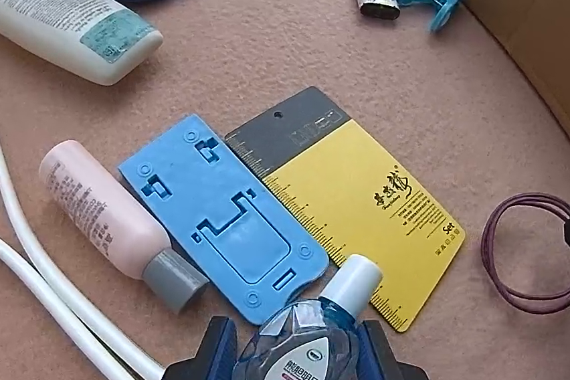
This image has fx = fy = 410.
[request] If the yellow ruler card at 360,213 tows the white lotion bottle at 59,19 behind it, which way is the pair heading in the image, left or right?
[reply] right
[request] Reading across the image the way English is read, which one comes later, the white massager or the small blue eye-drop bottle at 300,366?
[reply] the small blue eye-drop bottle
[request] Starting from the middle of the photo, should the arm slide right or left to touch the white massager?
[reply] left
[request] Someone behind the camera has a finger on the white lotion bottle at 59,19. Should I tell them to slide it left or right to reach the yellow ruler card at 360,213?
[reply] right
